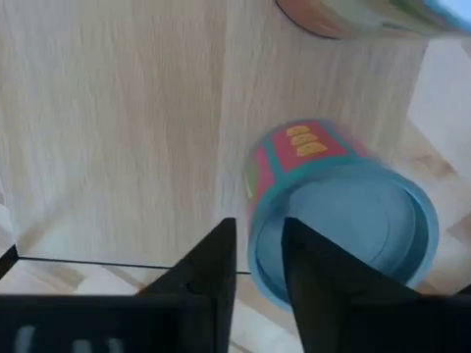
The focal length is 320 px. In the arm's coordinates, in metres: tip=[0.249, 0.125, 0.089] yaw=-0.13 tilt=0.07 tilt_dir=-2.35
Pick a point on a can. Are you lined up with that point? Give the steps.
Can: pixel (316, 180)
Going straight down, the gripper lands at: (258, 231)
Offset right in the picture ≈ 0.019 m
Offset up in the picture ≈ 0.018 m
Picture right, in the arm's axes = (cos(yaw), sin(yaw)) = (cos(-0.13), sin(-0.13)) = (0.992, -0.130)
Picture up, in the arm's axes = (-sin(yaw), cos(yaw)) = (0.130, 0.992)
Move = offset right × picture right + offset up × picture up = 0.019 × (0.992, -0.130) + 0.018 × (0.130, 0.992) = (0.021, 0.015) m
New position = tip + move = (0.249, 0.125) + (0.021, 0.015) = (0.270, 0.140) m
Length of the move = √(0.021² + 0.015²) = 0.026 m
Lined up (within 0.02 m)? 0.026 ≥ 0.02, so no
